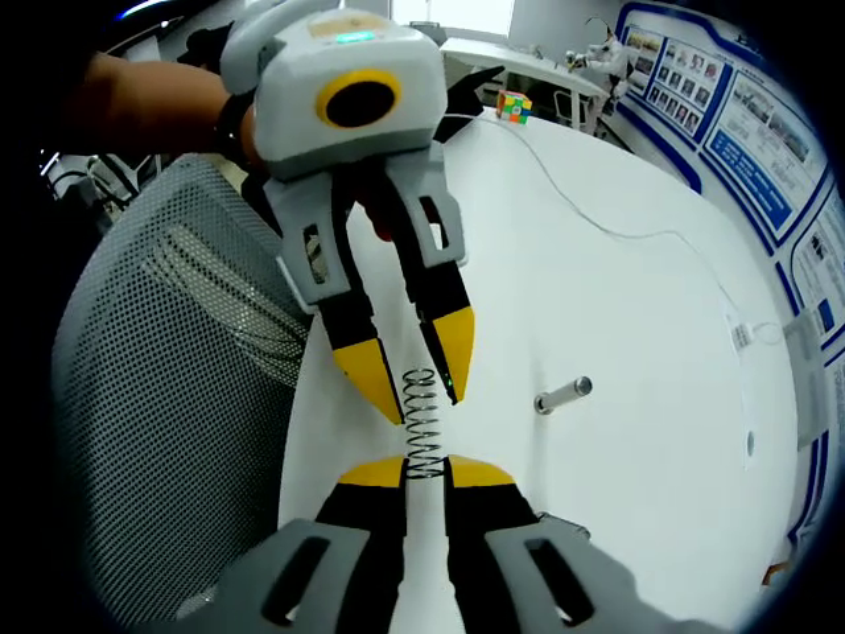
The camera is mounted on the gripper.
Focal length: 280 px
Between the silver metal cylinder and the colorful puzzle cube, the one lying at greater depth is the colorful puzzle cube.
